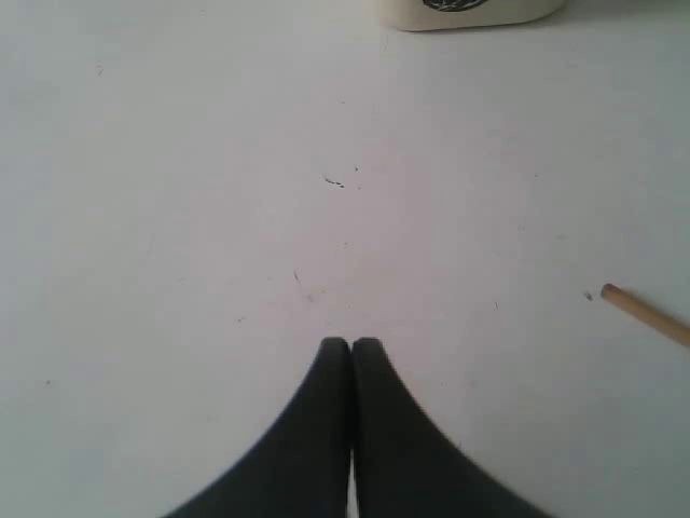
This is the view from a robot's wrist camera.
What's the camera depth reading for the point at (x=447, y=220)? Use mm.
Answer:
279 mm
What's the z-distance of the point at (x=348, y=67) from the camera? Use mm.
Answer:
390 mm
At what distance from the camera does the point at (x=105, y=32) appear? Use mm.
Answer:
479 mm
